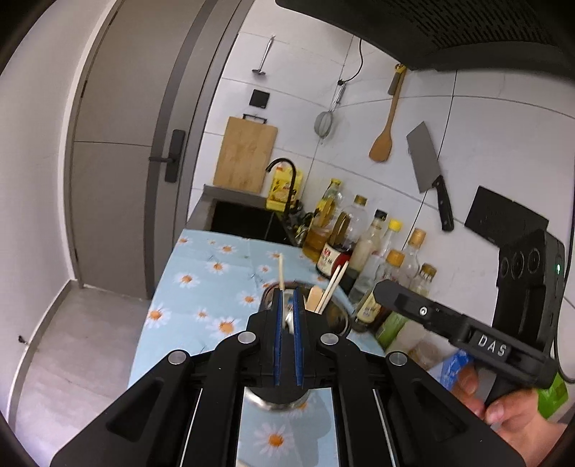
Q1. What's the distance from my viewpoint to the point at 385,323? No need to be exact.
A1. Approximately 44 centimetres.

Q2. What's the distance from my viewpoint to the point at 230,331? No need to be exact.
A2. Approximately 37 centimetres.

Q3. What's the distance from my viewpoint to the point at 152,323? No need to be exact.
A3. Approximately 31 centimetres.

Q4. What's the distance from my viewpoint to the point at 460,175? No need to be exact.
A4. Approximately 35 centimetres.

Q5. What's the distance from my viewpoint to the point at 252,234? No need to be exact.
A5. Approximately 116 centimetres.

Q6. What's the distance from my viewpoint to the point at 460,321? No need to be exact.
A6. Approximately 9 centimetres.

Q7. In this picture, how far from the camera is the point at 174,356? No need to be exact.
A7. Approximately 6 centimetres.

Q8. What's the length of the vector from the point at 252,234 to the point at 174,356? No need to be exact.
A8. Approximately 111 centimetres.

